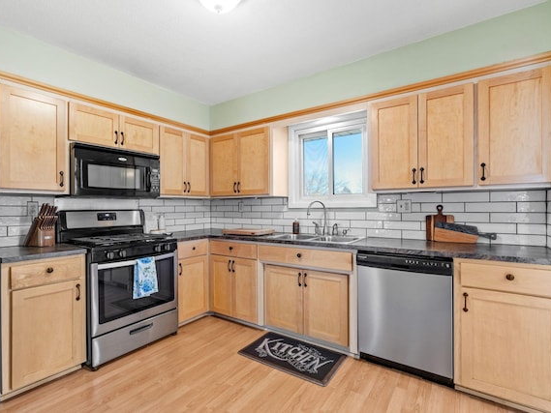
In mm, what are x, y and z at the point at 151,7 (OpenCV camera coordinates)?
(-837, -1343, 1950)

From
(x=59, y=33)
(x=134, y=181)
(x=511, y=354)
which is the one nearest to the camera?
(x=511, y=354)

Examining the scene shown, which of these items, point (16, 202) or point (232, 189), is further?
point (232, 189)

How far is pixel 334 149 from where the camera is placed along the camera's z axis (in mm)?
3219

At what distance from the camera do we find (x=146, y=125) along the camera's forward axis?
302cm

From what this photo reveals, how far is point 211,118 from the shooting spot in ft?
12.6

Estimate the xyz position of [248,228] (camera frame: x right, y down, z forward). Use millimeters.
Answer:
(-342, 277, 3631)

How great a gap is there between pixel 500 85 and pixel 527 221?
39.1 inches

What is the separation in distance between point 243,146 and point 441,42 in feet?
6.79

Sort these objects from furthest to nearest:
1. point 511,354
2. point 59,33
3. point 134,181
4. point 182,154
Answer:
point 182,154 → point 134,181 → point 59,33 → point 511,354

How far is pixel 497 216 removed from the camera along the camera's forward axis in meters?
2.28

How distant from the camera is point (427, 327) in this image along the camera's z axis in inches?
80.1

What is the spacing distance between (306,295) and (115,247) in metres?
1.66

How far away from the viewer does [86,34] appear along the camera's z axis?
224cm

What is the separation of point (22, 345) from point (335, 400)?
206 cm

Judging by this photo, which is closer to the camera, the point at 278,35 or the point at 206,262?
the point at 278,35

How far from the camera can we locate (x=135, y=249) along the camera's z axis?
2446 millimetres

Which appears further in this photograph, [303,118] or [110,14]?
[303,118]

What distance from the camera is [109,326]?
89.6 inches

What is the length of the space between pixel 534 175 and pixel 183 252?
2.88 metres

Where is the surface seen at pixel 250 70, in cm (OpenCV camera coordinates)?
(-26, -136, 291)

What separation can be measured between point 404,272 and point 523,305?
0.65 metres

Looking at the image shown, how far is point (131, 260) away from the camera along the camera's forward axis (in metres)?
2.41
